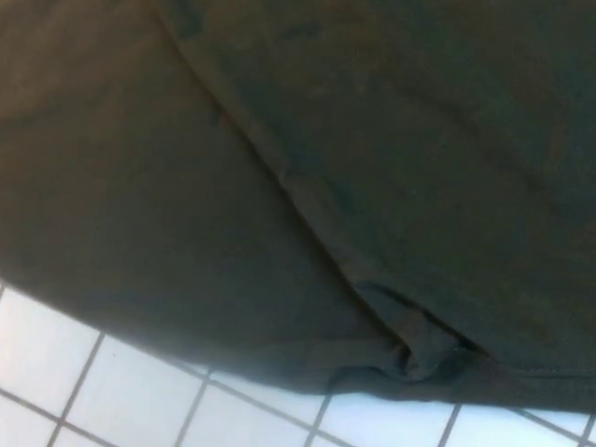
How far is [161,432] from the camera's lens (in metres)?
0.344

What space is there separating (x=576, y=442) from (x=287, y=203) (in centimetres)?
14.7

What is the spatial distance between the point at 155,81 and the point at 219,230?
0.070 metres

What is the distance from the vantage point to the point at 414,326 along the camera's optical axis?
0.312 metres

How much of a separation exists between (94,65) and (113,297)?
9.9 cm

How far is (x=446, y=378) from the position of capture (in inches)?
12.33

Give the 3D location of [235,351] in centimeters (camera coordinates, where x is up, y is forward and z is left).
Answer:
(-5.2, 33.6, 2.5)

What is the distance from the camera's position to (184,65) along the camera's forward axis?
35.2cm

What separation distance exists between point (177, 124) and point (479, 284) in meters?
0.142

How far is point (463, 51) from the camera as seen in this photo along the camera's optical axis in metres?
0.322

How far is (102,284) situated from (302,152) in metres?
0.100

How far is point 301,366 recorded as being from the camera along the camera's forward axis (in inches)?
12.90

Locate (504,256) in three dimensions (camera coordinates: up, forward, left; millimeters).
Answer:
(-13, 310, -79)

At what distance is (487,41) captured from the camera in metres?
0.320

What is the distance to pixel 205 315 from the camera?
34.0 cm

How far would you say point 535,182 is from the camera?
12.19 inches

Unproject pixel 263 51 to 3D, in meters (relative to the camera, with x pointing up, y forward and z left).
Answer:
(0.072, 0.342, 0.014)

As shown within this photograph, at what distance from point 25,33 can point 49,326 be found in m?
0.126
